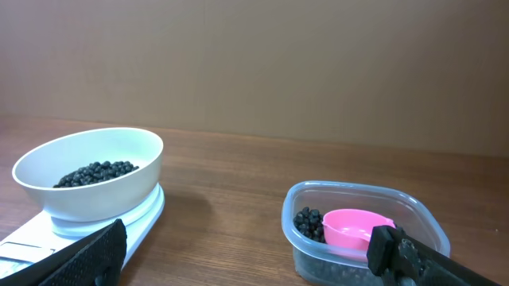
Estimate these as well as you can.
Can you tell which is nearer the fingertips, the scale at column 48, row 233 or the scoop?
the scoop
Find the left/right offset of the bowl at column 91, row 202 relative to the tips of the gripper.
left by 174 mm
Quick check: fingertips to the bowl at column 91, row 202, along the approach axis, how far?
150 mm
